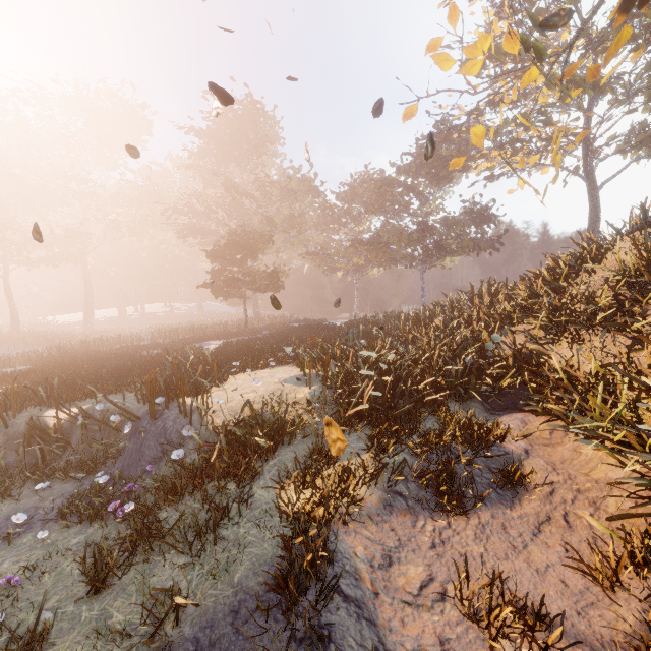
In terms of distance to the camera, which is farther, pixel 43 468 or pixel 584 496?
pixel 43 468

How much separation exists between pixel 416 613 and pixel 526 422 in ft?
17.9

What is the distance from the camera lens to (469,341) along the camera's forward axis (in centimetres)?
1087

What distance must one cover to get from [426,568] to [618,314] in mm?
7403

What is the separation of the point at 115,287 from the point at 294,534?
8327 centimetres

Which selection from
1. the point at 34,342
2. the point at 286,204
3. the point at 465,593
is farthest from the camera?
the point at 286,204

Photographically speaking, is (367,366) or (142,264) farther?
(142,264)

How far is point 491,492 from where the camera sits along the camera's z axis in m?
5.62

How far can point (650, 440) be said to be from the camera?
4.58 m

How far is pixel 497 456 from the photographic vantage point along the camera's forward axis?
611 cm

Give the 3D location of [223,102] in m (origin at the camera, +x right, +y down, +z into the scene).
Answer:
(-0.92, -2.01, 2.93)

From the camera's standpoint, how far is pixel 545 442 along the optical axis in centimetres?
714

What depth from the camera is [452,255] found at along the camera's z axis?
3167cm

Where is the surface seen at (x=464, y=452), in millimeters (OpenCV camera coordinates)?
(2636, 2404, 6180)

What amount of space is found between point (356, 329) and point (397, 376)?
963 centimetres

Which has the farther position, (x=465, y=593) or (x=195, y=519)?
(x=195, y=519)

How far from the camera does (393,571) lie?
4.41m

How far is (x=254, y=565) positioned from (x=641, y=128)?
42.1 m

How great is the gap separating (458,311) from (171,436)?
12.4 m

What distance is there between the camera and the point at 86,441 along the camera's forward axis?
26.9ft

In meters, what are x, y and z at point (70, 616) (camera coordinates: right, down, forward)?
(-3.12, 3.57, 3.98)

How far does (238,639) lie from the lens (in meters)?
3.36

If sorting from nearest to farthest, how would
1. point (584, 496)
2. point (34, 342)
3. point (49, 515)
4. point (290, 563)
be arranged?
point (290, 563) < point (584, 496) < point (49, 515) < point (34, 342)
